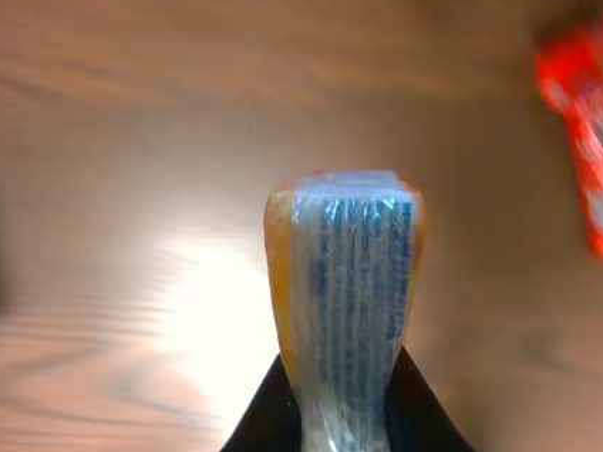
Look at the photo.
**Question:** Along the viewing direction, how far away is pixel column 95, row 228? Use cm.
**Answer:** 33

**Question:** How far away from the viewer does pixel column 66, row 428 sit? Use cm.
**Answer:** 39

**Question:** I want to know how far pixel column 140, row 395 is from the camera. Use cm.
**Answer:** 38

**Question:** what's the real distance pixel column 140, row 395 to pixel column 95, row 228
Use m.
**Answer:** 0.14

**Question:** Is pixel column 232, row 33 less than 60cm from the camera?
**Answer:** Yes.

